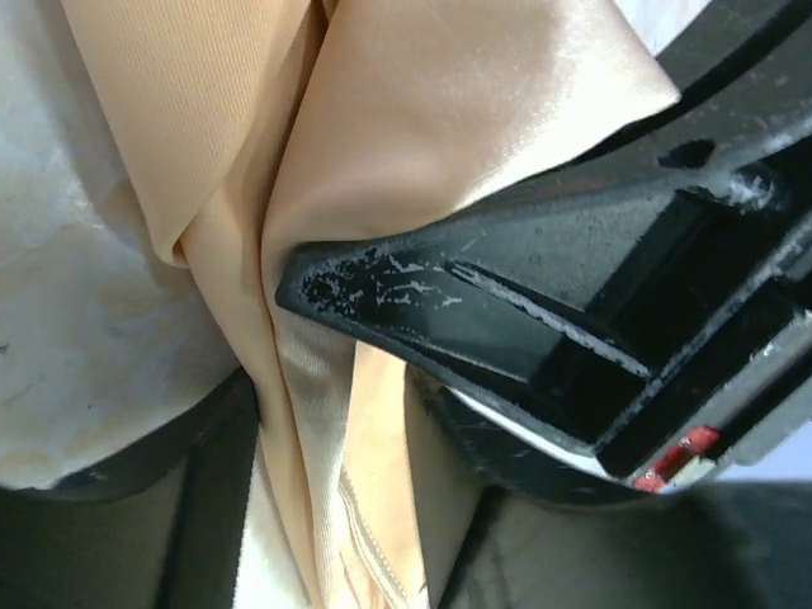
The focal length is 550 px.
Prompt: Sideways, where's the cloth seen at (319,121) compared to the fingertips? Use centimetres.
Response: Left 0.2 cm

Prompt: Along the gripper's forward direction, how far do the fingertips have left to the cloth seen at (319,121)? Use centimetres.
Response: Around 1.5 cm

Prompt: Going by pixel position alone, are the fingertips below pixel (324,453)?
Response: No

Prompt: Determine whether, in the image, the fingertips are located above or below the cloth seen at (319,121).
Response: Below

